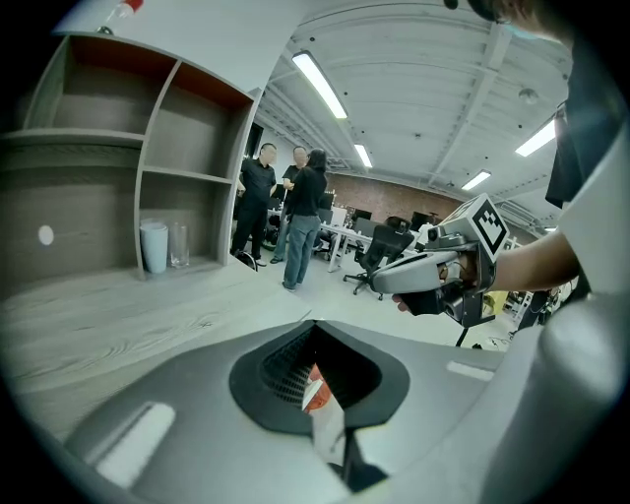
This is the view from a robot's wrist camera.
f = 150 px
Compute the depth of the point at [445, 213] in camera coordinates. [meters]
approx. 3.54 m

Quick one: depth of the point at [250, 144] (meters)?
approx. 2.98 m

Do you think the point at [288, 153] or the point at [452, 256] is closer to the camera?
the point at [452, 256]

depth from camera for the point at [310, 178]
[meters]
approx. 1.38 m

Quick one: depth of the point at [332, 277] (meters)?
approx. 2.34 m

the depth at the point at [350, 166] (meters)?
approx. 4.63 m

